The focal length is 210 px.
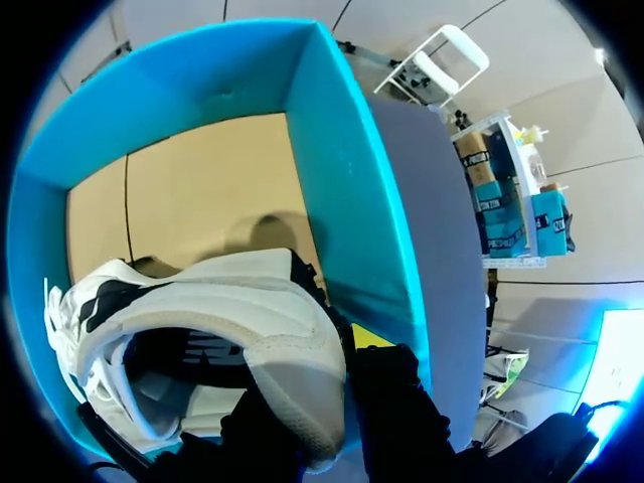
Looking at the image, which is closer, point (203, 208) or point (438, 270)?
point (203, 208)

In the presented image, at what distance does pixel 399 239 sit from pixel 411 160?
0.245 meters

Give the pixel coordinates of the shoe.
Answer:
(202, 311)

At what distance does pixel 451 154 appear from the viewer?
0.336 meters

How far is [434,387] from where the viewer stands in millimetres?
290

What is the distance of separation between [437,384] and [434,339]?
0.106m

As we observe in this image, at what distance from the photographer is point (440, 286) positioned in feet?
0.970

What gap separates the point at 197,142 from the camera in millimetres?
180

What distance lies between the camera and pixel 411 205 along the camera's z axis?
0.940 ft

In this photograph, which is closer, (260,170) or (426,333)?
(426,333)

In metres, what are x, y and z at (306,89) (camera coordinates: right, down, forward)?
(-0.026, -0.140, 0.148)

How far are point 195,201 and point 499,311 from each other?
2.077 metres

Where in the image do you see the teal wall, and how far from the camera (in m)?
(342,171), 0.135 m

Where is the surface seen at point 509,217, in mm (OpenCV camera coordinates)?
(952, -163, 871)

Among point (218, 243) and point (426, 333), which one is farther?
point (218, 243)

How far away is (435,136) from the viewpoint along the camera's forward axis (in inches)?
12.72

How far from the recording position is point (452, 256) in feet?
1.027

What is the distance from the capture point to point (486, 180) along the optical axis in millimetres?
882

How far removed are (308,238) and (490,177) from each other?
110.8 centimetres
